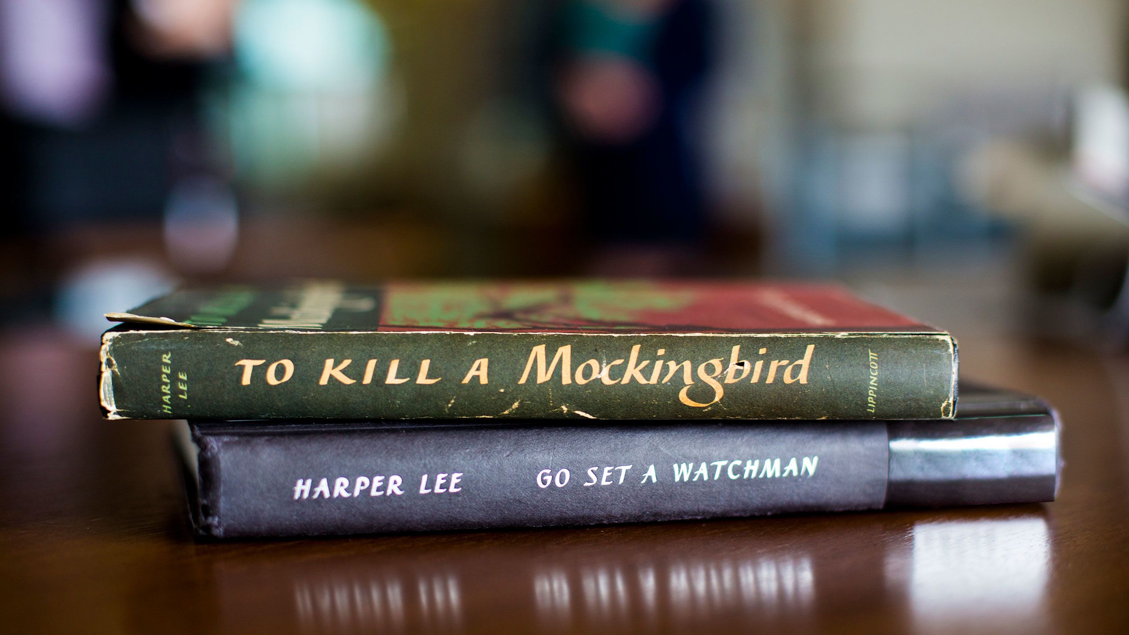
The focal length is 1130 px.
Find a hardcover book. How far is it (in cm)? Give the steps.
Position in the image: (607, 472)
Endpoints: (193, 486), (1053, 459)
Apparent size = √((1053 − 193)² + (486 − 459)²) = 860 px
Real size ≈ 21.6 cm
Distance from the camera = focal length × real size ÷ apparent size = 1130 × 21.6 ÷ 860 = 28.4 cm
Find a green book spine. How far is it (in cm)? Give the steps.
Position in the image: (527, 375)
Endpoints: (107, 375), (954, 375)
Apparent size = 954 − 107 = 847 px
Real size ≈ 20.5 cm
Distance from the camera = focal length × real size ÷ apparent size = 1130 × 20.5 ÷ 847 = 27.3 cm
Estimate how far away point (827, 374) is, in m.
0.280
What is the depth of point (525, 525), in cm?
28.5
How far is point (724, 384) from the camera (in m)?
0.279
